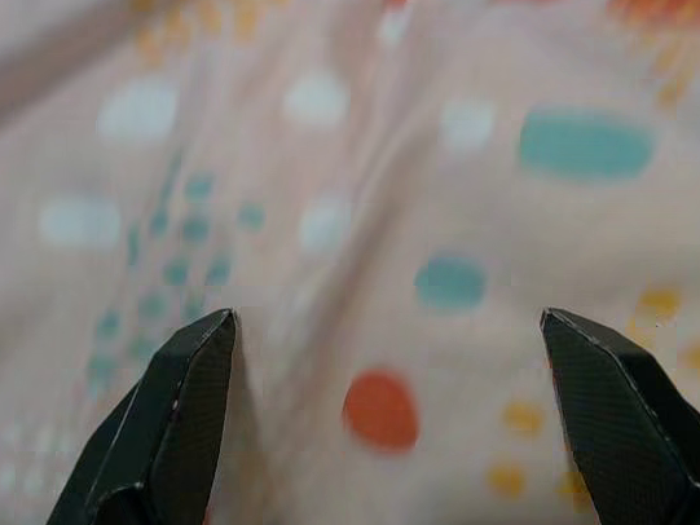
### Where along the depth axis is the point at (501, 423), counting from the camera (inches)?
~4.1 in

### Where along the depth axis is the point at (496, 16), counting from the camera (inches)?
~5.3 in

### Where along the depth axis is the point at (607, 506), counting from the camera (inches)?
~3.3 in

### Where along the depth axis is the point at (321, 128), counting from the camera (inches)?
~5.0 in

### Where along the depth axis is the point at (651, 254), counting from the camera (inches)?
~4.3 in

